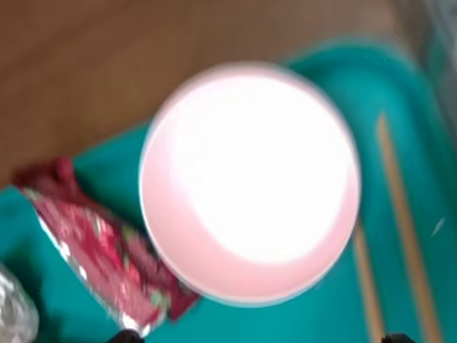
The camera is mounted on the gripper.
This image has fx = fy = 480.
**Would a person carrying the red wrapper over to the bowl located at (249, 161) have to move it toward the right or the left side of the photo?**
right

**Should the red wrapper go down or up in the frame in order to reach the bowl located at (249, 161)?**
up

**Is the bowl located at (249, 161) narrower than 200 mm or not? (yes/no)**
yes

